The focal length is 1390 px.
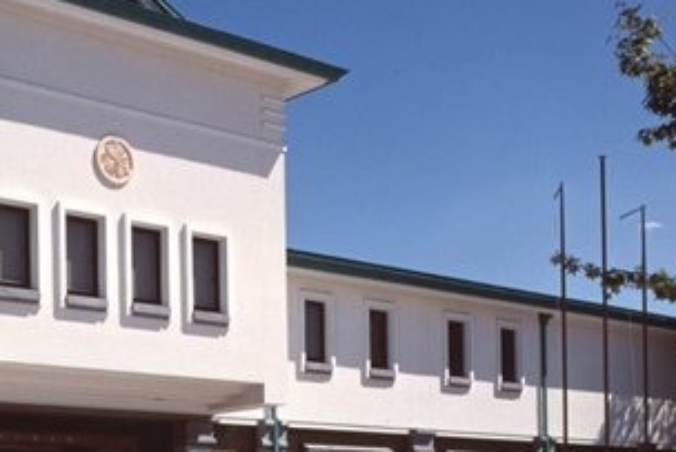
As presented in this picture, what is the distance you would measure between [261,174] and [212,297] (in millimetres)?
2686

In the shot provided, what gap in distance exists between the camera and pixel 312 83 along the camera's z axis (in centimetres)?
2819

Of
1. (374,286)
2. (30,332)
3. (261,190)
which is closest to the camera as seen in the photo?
(30,332)

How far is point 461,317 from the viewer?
35667 millimetres

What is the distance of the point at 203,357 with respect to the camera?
25435 mm

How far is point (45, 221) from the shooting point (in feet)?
76.9

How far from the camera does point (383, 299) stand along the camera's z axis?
3361cm

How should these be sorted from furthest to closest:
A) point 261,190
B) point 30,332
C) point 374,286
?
point 374,286 > point 261,190 > point 30,332

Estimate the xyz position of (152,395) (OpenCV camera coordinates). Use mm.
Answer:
(-3591, 3268, 26628)

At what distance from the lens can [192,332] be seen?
2539 cm

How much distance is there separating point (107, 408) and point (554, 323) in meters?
15.4

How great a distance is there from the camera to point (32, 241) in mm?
23208

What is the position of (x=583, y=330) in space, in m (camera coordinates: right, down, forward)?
(6.89, 2.94, 39.24)

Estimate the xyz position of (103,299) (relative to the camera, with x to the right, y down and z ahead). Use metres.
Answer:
(-4.08, 1.28, 23.97)

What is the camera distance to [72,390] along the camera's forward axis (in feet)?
83.6

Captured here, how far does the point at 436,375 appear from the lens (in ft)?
114

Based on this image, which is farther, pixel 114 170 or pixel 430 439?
pixel 430 439

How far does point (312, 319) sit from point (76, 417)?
6.86m

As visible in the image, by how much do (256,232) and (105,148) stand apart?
3.80 metres

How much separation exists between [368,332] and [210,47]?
32.0ft

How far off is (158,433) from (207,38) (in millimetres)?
8307

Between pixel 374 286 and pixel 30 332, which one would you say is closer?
pixel 30 332
